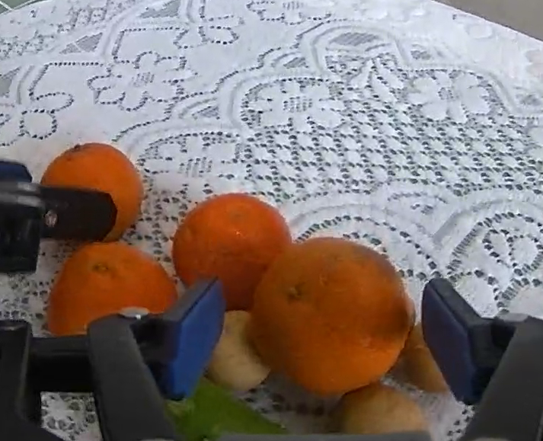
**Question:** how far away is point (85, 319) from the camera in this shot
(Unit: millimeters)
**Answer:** approx. 174 mm

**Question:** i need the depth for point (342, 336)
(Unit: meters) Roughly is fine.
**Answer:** approx. 0.15 m

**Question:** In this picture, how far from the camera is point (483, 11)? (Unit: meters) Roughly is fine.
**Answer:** approx. 0.41 m

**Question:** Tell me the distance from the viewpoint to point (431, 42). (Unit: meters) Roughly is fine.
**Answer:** approx. 0.36 m

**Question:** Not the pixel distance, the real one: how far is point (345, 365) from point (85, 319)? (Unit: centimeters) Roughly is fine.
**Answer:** approx. 8 cm

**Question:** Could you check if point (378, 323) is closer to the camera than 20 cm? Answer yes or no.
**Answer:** yes

